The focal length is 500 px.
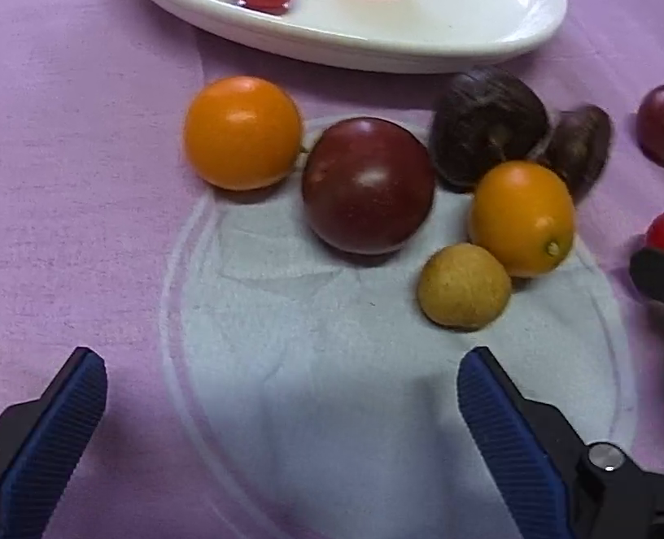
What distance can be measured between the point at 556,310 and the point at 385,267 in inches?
2.54

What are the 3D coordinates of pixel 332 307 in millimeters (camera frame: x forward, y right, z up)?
(150, 0, -11)

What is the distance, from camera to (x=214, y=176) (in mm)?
149

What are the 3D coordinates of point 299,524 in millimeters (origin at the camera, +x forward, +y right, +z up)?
(118, -7, -67)

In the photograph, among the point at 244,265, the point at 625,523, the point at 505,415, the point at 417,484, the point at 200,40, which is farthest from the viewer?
the point at 200,40

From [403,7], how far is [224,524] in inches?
9.34

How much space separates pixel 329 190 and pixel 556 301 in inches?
3.62

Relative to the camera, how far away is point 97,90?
175 mm

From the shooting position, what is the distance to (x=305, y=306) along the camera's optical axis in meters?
0.149

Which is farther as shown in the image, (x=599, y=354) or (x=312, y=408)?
(x=599, y=354)

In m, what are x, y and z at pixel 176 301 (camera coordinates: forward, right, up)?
(0.142, -0.045, -0.010)

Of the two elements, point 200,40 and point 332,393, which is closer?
point 332,393

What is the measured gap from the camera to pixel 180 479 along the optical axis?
0.119 m

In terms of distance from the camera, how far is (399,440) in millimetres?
133

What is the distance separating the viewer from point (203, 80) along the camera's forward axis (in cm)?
18.5

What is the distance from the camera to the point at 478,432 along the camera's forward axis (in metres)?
0.109

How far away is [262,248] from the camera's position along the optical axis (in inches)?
6.14

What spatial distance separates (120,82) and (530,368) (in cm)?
18.6

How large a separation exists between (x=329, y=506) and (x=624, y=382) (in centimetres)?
11.1

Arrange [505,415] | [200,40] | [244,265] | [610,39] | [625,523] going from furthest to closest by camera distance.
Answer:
[610,39] → [200,40] → [244,265] → [505,415] → [625,523]

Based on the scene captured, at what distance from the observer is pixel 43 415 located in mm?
83

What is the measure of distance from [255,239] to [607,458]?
119 millimetres

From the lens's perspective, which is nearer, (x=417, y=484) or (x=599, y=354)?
(x=417, y=484)
